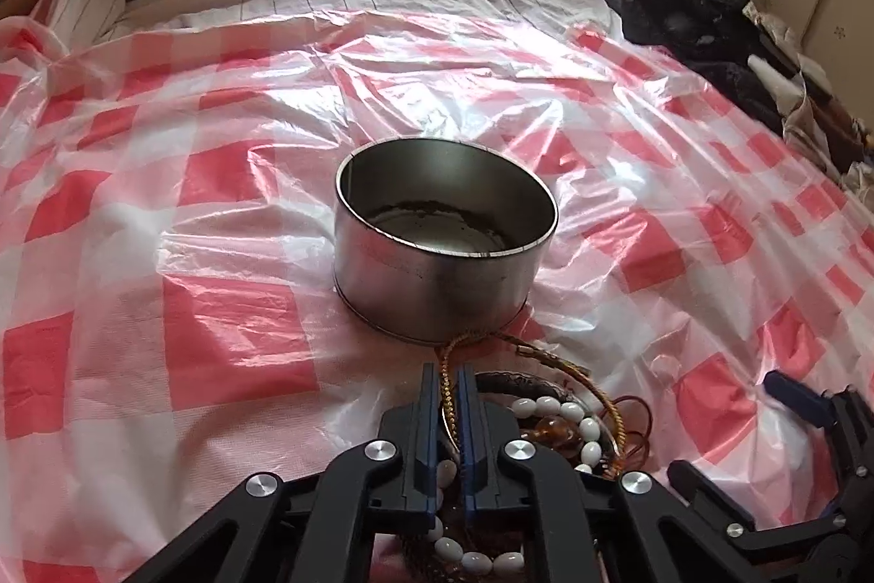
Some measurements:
the steel bowl @ column 442, row 229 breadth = 8 cm.
the steel bowl @ column 442, row 229 range from camera = 20 cm.
sensor-to-red-and-white checked plastic sheet @ column 153, row 338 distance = 11 cm.
